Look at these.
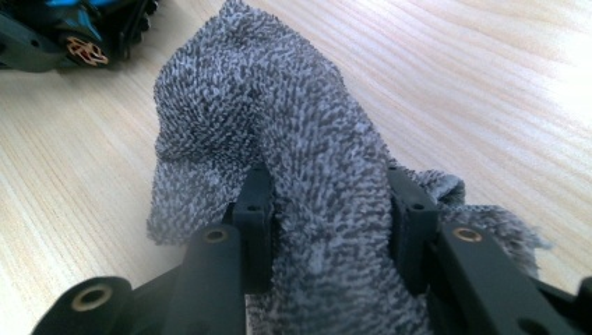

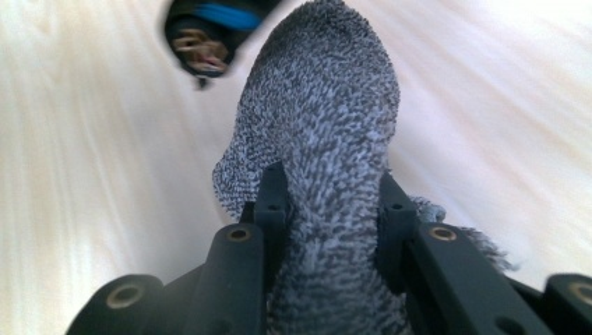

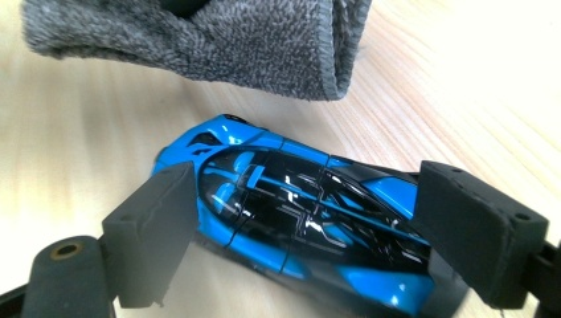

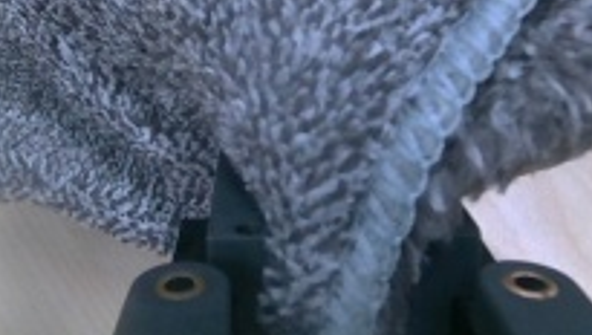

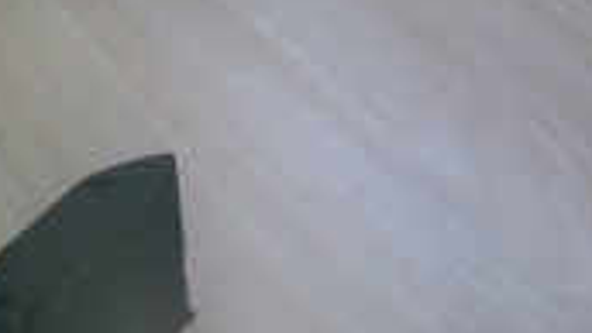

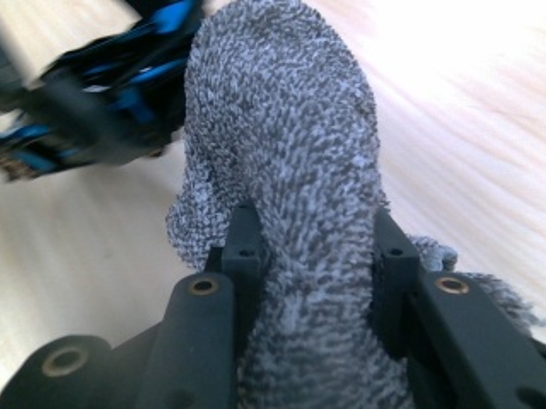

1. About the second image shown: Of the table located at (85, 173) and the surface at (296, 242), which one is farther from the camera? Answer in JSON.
{"value": "table located at (85, 173)"}
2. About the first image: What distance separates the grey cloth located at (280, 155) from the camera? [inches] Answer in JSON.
{"value_in": 3.3}
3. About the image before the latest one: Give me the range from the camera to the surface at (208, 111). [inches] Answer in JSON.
{"value_in": 8.3}
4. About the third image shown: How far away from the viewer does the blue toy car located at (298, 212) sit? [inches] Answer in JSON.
{"value_in": 4.8}
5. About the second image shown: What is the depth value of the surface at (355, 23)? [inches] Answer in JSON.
{"value_in": 3.7}
